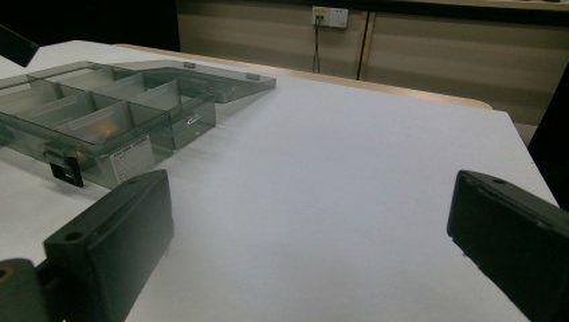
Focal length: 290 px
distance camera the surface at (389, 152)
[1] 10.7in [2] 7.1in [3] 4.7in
1
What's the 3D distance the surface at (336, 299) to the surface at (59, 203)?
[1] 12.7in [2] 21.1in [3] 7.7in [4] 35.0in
3
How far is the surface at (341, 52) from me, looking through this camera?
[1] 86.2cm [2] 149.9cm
2
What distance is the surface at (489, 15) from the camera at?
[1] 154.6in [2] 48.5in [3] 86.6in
2
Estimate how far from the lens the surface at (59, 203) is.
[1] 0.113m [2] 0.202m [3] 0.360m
2
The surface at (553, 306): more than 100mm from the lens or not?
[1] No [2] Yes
1
